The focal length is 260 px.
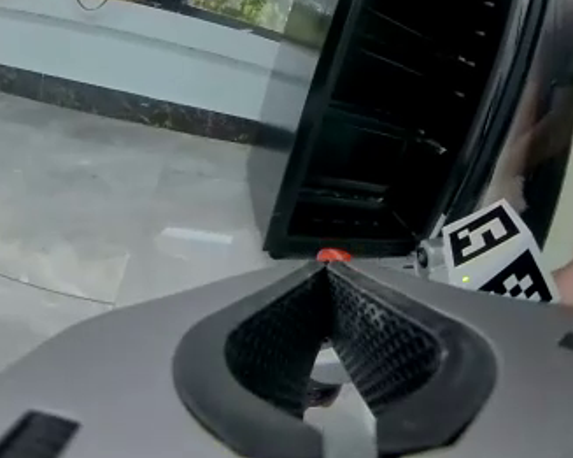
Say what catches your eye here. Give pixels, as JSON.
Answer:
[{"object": "red cap", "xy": [332, 257]}, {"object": "fridge", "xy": [410, 27]}]

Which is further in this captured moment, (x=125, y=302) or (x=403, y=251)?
(x=403, y=251)

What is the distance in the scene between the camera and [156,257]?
17.81 inches

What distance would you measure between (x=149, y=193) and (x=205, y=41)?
0.52 m

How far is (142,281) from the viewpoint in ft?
1.34

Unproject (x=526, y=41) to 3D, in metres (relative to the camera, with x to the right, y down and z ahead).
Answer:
(0.465, -0.322, 0.288)

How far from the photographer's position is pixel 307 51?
34.2 centimetres

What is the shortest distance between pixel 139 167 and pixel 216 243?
12.73 inches

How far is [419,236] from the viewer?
57.2 centimetres

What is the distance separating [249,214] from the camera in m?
0.61

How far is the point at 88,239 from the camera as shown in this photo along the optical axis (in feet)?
1.40

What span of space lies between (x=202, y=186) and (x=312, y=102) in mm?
409

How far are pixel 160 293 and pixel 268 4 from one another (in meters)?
1.14

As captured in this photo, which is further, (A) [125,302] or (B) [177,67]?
(B) [177,67]

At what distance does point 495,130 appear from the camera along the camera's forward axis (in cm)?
40.7

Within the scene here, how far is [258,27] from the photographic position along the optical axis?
91.1 centimetres

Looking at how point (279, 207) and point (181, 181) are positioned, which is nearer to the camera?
point (279, 207)

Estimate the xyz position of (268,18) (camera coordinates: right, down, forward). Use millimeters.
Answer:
(-106, -889, 894)
